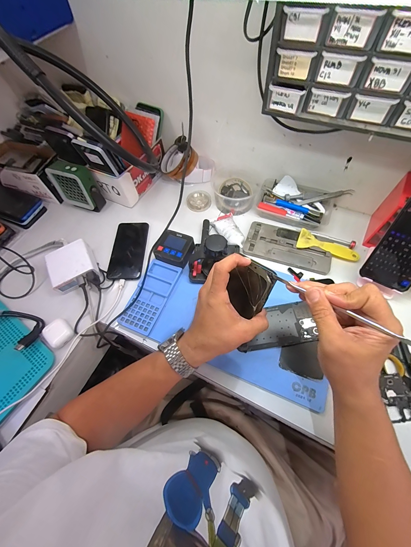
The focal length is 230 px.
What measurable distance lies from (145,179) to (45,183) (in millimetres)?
240

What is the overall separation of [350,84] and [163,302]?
1.402ft

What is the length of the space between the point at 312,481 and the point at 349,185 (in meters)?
0.612

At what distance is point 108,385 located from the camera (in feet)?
1.109

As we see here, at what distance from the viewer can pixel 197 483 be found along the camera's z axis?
11.30 inches

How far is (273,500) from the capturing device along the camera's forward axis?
323 millimetres

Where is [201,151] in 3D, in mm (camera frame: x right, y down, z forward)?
(-10, -318, 592)

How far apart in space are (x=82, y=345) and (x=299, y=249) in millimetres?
481

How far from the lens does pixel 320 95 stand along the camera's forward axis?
30.8 cm

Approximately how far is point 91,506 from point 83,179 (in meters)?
0.542

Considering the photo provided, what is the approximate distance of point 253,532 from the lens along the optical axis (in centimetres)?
27.9

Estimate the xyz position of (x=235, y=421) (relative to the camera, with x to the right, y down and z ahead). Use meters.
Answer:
(0.059, 0.296, 0.456)

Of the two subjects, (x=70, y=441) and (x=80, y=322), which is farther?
(x=80, y=322)

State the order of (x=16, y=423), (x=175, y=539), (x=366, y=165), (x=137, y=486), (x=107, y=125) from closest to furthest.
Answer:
1. (x=175, y=539)
2. (x=137, y=486)
3. (x=16, y=423)
4. (x=366, y=165)
5. (x=107, y=125)

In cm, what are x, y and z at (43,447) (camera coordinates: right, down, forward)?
(-18.7, 20.0, 26.3)

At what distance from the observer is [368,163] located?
455 millimetres

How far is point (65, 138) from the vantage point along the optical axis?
1.564ft

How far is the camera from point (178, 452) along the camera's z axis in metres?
0.301

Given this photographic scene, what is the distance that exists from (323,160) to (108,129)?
0.516 metres

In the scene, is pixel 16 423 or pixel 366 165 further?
pixel 366 165

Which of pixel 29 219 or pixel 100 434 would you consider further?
pixel 29 219

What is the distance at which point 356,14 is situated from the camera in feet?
0.787

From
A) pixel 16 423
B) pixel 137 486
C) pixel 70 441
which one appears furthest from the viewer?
pixel 16 423
